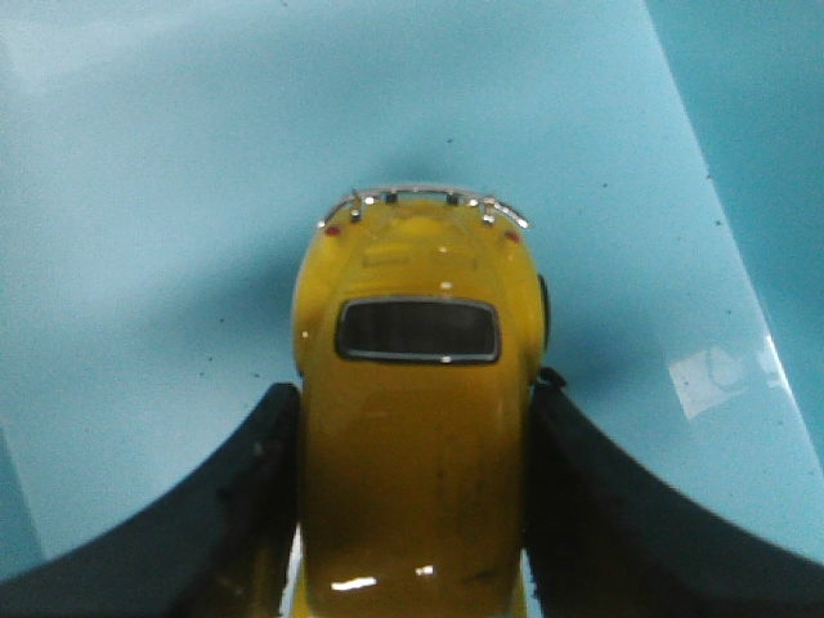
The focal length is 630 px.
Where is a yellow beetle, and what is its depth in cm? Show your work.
Location: (421, 308)
Opposite edges: (302, 401), (526, 402)
Size in pixels = √((526 - 302)² + (402 - 401)²) = 224 px
Real size ≈ 3.6 cm
Distance from the camera = focal length × real size / size in pixels = 630 × 3.6 / 224 = 10.1 cm
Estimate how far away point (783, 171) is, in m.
0.166
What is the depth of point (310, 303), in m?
0.112
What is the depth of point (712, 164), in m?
0.184
